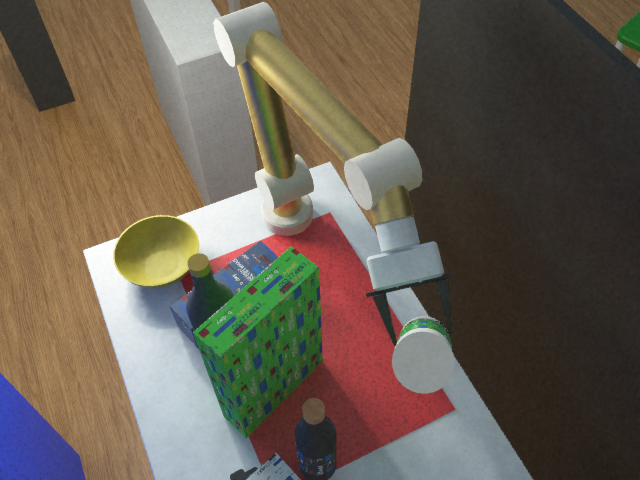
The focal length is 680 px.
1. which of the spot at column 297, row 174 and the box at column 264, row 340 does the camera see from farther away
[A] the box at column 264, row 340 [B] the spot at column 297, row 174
[B] the spot at column 297, row 174
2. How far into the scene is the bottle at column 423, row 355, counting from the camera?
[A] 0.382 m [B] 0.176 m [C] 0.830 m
[C] 0.830 m
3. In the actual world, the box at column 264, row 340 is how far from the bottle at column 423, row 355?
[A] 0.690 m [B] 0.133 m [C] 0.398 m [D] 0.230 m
[D] 0.230 m
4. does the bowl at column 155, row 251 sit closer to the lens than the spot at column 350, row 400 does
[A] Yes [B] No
[B] No
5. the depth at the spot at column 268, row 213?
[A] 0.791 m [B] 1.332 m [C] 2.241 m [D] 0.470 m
[B] 1.332 m
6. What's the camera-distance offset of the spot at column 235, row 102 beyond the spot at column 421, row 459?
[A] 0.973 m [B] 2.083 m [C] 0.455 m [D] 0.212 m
[A] 0.973 m
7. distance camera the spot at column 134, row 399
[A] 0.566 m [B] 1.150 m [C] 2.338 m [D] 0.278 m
[B] 1.150 m
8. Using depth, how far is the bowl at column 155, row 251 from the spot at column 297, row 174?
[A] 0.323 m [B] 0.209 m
[A] 0.323 m
